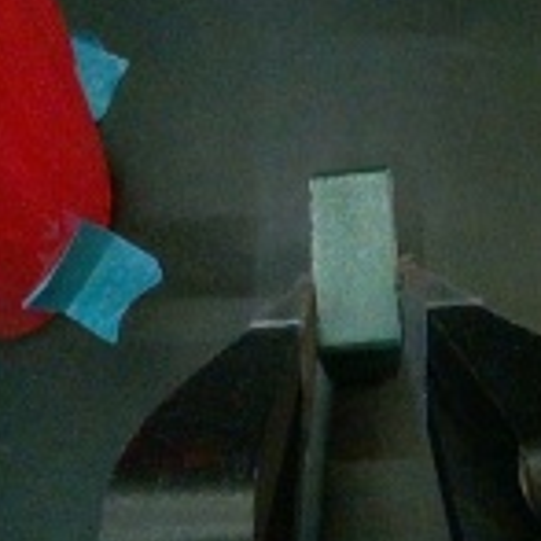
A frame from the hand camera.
From the lens, the spot at [410, 185] is about 190 millimeters away.
The camera sees the spot at [336, 506] at a depth of 171 millimeters.
Going straight from the spot at [524, 281] to the spot at [299, 222] covers 74 millimeters.
The spot at [524, 281] lies at roughly 177 millimeters from the camera.
The distance from the camera to the spot at [226, 75] comes out to 208 millimeters.
